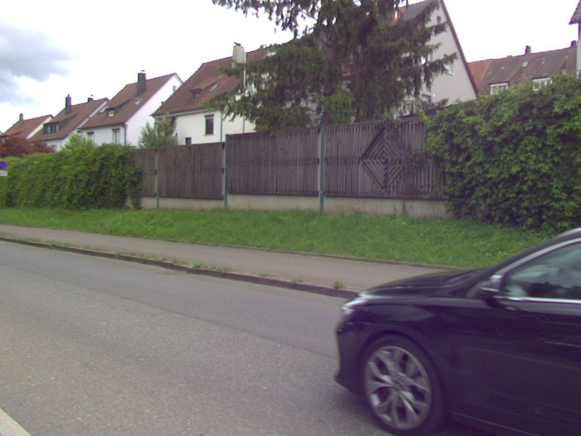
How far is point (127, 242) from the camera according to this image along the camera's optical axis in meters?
19.1

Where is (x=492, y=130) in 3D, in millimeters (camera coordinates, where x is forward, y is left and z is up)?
(10743, -4257, 1789)

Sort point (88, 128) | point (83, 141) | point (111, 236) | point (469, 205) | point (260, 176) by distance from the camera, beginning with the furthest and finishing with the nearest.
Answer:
point (88, 128) → point (83, 141) → point (111, 236) → point (260, 176) → point (469, 205)

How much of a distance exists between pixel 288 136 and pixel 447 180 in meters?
5.97

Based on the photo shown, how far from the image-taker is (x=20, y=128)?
81802mm

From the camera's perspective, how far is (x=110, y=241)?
771 inches

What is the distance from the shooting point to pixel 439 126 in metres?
12.5

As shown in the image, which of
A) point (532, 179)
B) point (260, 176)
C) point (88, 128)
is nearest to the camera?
point (532, 179)

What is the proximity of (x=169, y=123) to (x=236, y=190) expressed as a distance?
88.2 ft

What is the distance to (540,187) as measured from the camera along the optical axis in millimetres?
9880

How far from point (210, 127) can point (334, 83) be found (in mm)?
24160

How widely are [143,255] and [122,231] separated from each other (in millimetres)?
6291

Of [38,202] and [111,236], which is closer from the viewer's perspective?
[111,236]

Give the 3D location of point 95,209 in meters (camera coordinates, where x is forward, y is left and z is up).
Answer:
(27.28, 9.31, 0.43)

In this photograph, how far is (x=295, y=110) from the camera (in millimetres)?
18167

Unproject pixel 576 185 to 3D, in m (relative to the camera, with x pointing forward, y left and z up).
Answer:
(9.51, -5.44, 0.57)

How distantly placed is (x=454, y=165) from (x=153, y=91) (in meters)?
45.9

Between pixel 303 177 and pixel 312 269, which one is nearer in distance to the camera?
pixel 312 269

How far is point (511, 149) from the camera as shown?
34.4 feet

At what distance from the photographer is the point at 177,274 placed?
1194 centimetres

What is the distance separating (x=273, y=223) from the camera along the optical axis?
15897 mm

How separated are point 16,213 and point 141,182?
45.5ft

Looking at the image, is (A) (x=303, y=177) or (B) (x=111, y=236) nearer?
(A) (x=303, y=177)
